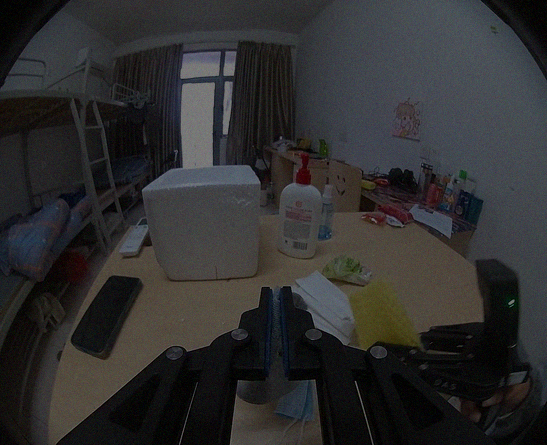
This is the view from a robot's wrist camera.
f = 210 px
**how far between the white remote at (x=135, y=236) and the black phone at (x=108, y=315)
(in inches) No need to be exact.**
9 inches

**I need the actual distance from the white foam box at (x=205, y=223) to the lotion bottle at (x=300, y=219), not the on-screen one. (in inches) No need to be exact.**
7 inches

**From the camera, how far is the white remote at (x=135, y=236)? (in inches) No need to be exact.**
16 inches

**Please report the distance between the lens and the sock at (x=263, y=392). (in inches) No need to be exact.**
4 inches

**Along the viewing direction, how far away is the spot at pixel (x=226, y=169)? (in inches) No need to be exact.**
16 inches

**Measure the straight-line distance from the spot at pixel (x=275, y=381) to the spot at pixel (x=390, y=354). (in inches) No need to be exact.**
3 inches

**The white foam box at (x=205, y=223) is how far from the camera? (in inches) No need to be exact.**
12 inches

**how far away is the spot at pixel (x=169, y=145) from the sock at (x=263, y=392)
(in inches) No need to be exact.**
151 inches

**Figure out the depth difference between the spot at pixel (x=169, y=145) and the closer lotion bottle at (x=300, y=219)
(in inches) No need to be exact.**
104 inches

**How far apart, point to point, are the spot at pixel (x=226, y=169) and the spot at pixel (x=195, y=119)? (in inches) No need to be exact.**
141 inches

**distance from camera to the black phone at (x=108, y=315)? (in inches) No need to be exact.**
9 inches

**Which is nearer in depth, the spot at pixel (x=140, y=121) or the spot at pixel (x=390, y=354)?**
the spot at pixel (x=390, y=354)

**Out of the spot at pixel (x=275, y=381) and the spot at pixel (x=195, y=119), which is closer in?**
the spot at pixel (x=275, y=381)

